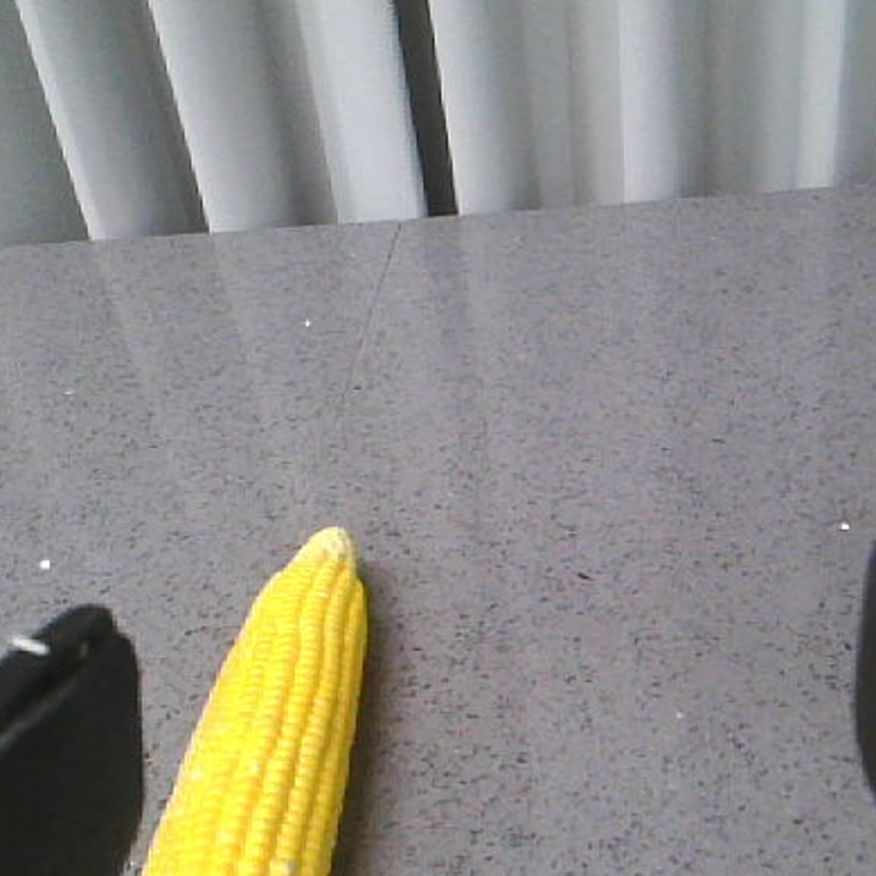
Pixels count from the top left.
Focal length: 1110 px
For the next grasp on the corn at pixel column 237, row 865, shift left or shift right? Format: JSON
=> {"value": "left"}
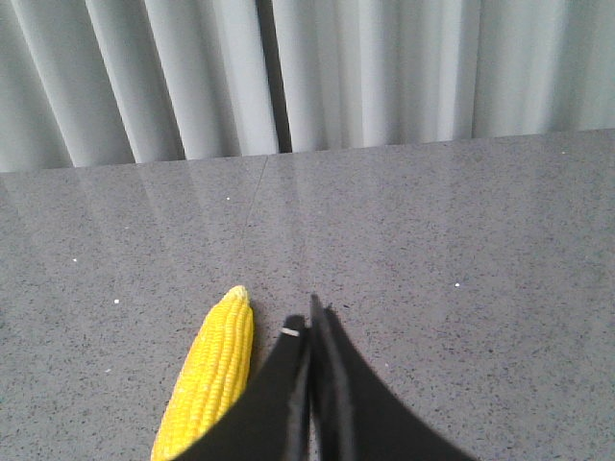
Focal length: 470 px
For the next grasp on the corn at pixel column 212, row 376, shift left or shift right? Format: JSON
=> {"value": "left"}
